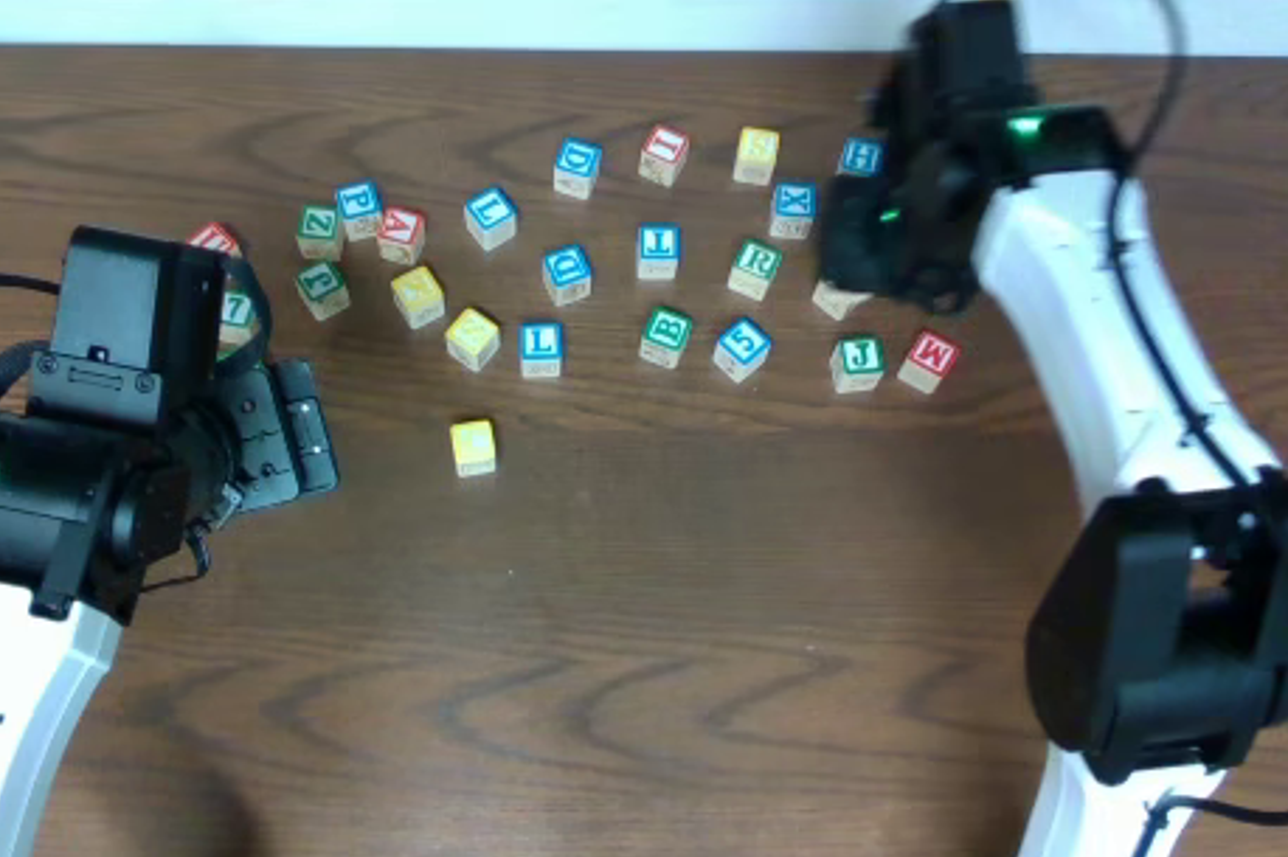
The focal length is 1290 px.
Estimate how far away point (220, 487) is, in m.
0.575
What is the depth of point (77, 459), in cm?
42.9
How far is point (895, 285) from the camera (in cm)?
78.6
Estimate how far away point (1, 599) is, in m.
0.415
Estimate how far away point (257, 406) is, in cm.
60.3
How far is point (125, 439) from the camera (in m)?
0.439
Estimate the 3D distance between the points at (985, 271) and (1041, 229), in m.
0.044
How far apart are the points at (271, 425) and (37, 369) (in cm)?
14.0
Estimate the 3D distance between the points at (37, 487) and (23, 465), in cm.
1.0
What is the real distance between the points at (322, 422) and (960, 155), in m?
0.333
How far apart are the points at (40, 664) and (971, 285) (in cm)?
60.3
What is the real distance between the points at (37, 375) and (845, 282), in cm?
49.5
